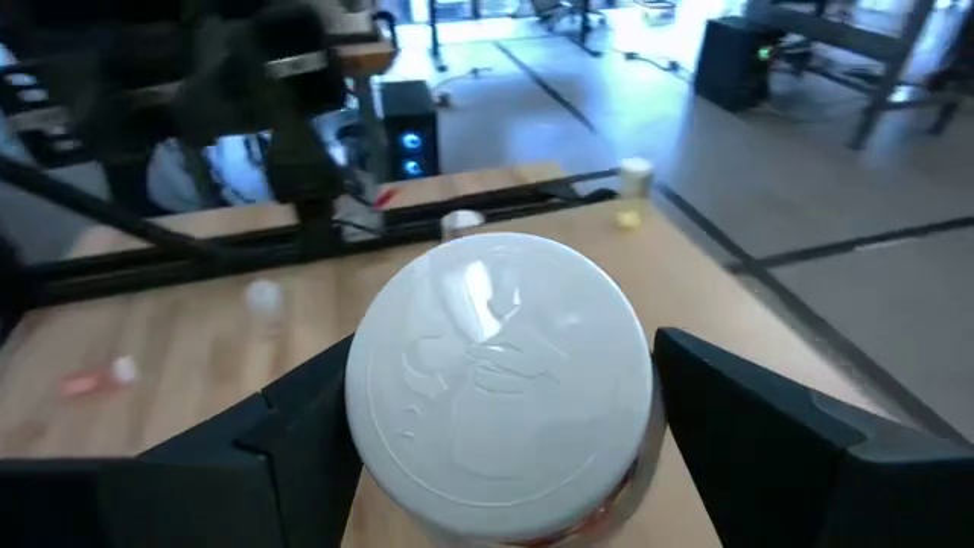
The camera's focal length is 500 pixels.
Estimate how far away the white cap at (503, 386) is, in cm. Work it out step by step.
True size ≈ 4.9 cm
Endpoints: (346, 386), (650, 386)
Apparent size = 650 − 346 = 304 px
Depth = focal length × true size / apparent size = 500 × 4.9 / 304 = 8.1 cm
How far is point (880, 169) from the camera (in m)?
2.480
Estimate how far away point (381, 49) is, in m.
1.480
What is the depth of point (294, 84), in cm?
30.6
